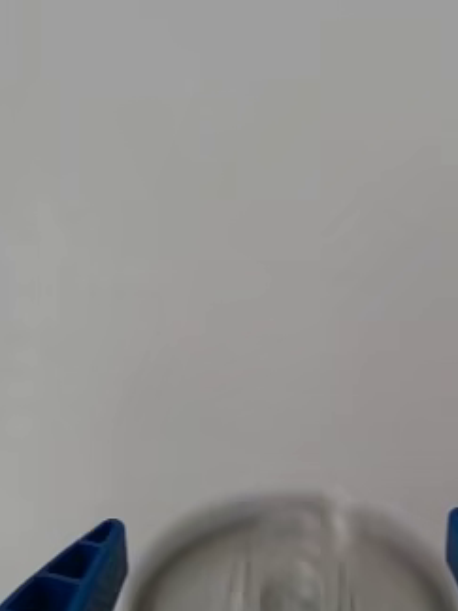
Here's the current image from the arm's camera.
closest to lens, the spot at (2, 464) or the spot at (61, 383) = the spot at (61, 383)
distance between the spot at (163, 297) and the spot at (383, 97) = 4.8 inches
the spot at (163, 297)/the spot at (383, 97) farther from lens = the spot at (163, 297)
